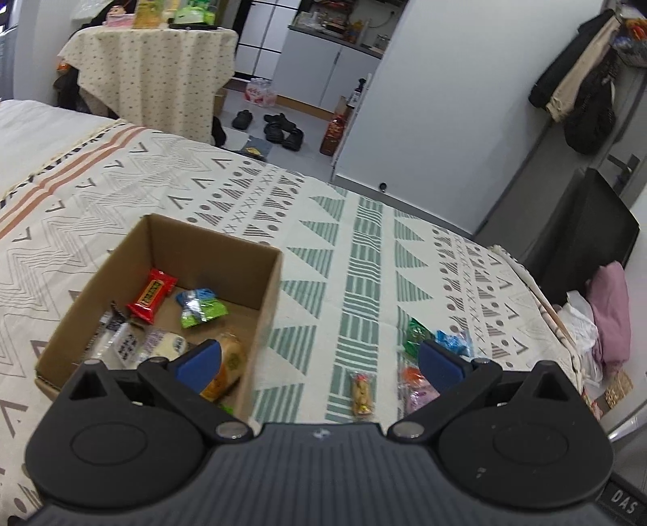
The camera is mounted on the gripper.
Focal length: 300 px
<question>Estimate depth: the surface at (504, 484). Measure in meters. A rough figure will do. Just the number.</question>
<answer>0.04</answer>
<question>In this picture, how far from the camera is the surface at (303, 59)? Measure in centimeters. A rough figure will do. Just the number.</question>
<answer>210</answer>
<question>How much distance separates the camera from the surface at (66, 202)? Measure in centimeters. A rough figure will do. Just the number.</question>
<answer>35</answer>
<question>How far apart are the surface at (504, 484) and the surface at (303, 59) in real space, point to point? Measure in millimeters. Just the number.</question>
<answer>2763</answer>
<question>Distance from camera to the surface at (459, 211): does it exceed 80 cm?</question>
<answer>Yes.</answer>
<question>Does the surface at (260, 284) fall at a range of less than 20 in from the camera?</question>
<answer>Yes.</answer>
